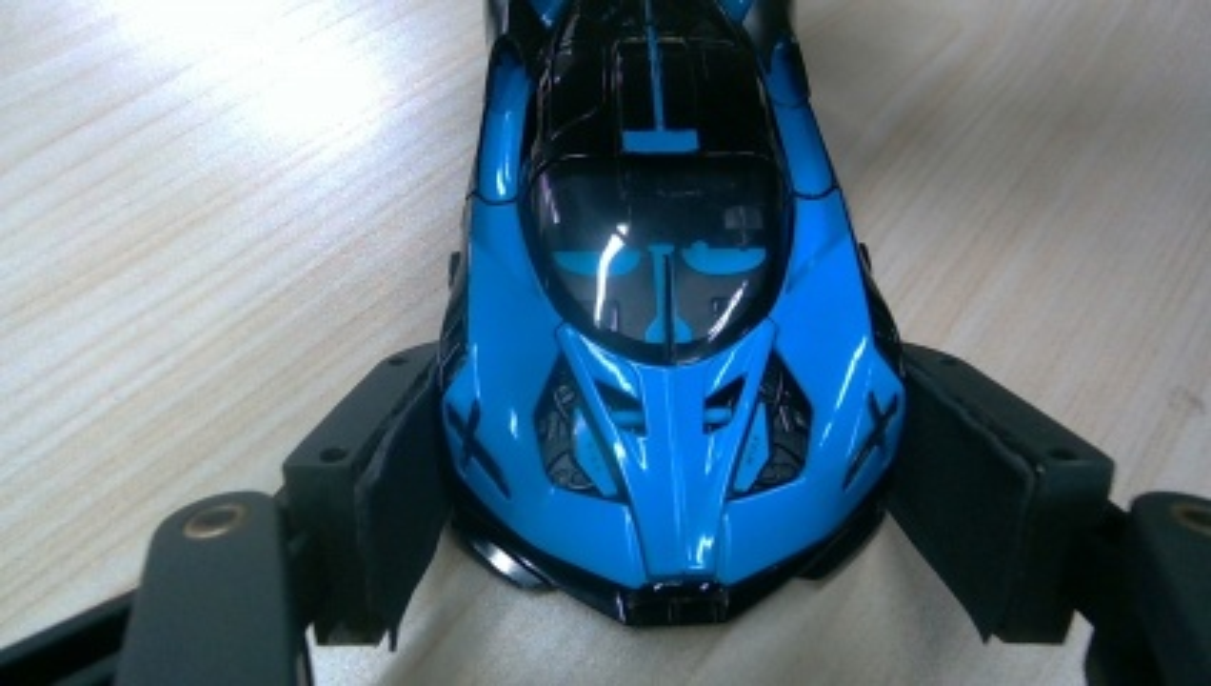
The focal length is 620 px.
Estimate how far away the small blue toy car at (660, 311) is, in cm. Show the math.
Physical size: about 6.0 cm
Edges: (449, 311), (886, 311)
Size in the image = 886 - 449 = 437 px
Depth = focal length * physical size / size in the image = 620 * 6.0 / 437 = 8.5 cm
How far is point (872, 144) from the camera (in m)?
0.146
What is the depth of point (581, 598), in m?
0.077
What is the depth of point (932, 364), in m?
0.083
